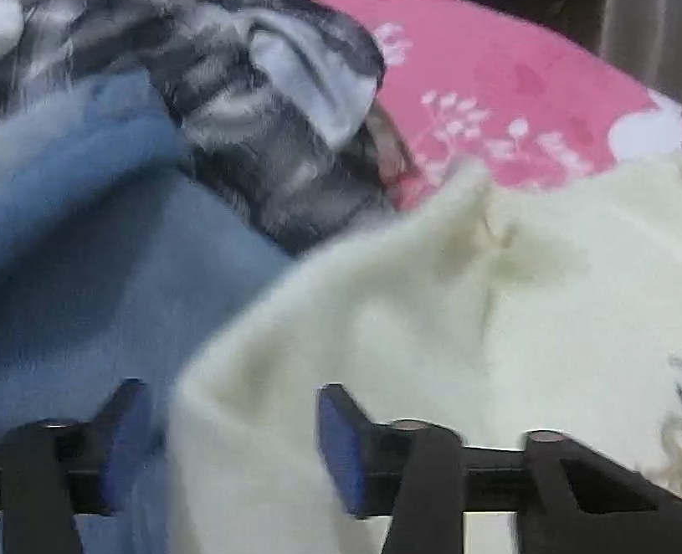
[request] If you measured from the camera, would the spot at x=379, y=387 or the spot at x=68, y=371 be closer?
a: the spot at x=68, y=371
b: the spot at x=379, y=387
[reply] a: the spot at x=68, y=371
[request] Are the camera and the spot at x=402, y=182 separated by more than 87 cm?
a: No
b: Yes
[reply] a: No
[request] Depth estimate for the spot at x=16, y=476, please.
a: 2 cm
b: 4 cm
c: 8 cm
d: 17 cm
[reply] c: 8 cm
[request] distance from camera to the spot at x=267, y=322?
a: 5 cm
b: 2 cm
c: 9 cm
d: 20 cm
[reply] d: 20 cm
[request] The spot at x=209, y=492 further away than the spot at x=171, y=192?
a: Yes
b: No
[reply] b: No
